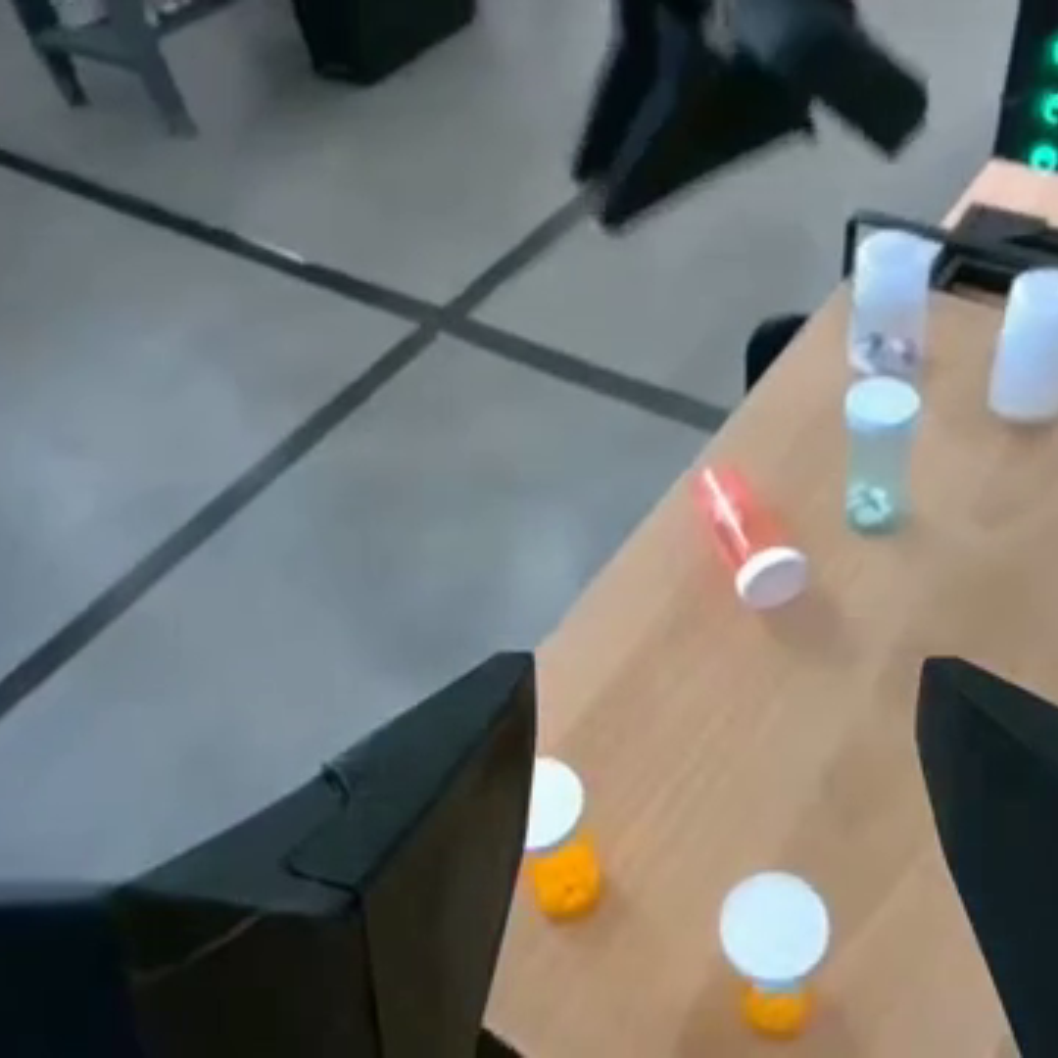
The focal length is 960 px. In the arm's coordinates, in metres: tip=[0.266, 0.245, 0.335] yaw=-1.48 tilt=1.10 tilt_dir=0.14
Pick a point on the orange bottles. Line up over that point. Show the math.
Orange bottles: pixel (774, 941)
Going straight down, the gripper lands: below the picture
Offset right in the picture ≈ 0.002 m
Offset up in the picture ≈ 0.024 m
Picture right, in the arm's axes = (cos(yaw), sin(yaw)) = (cos(-1.48), sin(-1.48)) = (0.091, -0.996)
Picture up, in the arm's axes = (-sin(yaw), cos(yaw)) = (0.996, 0.091)
Move = offset right * picture right + offset up * picture up = 0.002 * (0.091, -0.996) + 0.024 * (0.996, 0.091) = (0.024, 0.000) m
Goal = tip + move = (0.266, 0.245) + (0.024, 0.000) = (0.290, 0.245) m
Distance to move = sqrt(0.024^2 + 0.000^2) = 0.024 m
Lined up to begin with (within 0.02 m)? 0.024 >= 0.02, so no
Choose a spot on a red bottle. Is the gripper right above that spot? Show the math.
Red bottle: pixel (739, 542)
Going straight down, the gripper lands: below the picture
Offset right in the picture ≈ 0.001 m
Offset up in the picture ≈ 0.201 m
Picture right, in the arm's axes = (cos(yaw), sin(yaw)) = (cos(-1.48), sin(-1.48)) = (0.091, -0.996)
Picture up, in the arm's axes = (-sin(yaw), cos(yaw)) = (0.996, 0.091)
Move = offset right * picture right + offset up * picture up = 0.001 * (0.091, -0.996) + 0.201 * (0.996, 0.091) = (0.200, 0.017) m
Goal = tip + move = (0.266, 0.245) + (0.200, 0.017) = (0.466, 0.262) m
Distance to move = sqrt(0.200^2 + 0.017^2) = 0.201 m
Lined up (within 0.02 m)? 0.201 >= 0.02, so no
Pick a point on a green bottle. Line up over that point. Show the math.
Green bottle: pixel (883, 456)
Going straight down, the gripper lands: below the picture
Offset right in the picture ≈ 0.058 m
Offset up in the picture ≈ 0.209 m
Picture right, in the arm's axes = (cos(yaw), sin(yaw)) = (cos(-1.48), sin(-1.48)) = (0.091, -0.996)
Picture up, in the arm's axes = (-sin(yaw), cos(yaw)) = (0.996, 0.091)
Move = offset right * picture right + offset up * picture up = 0.058 * (0.091, -0.996) + 0.209 * (0.996, 0.091) = (0.213, -0.039) m
Goal = tip + move = (0.266, 0.245) + (0.213, -0.039) = (0.479, 0.206) m
Distance to move = sqrt(0.213^2 + (-0.039)^2) = 0.217 m
Lined up to begin with (within 0.02 m)? 0.217 >= 0.02, so no
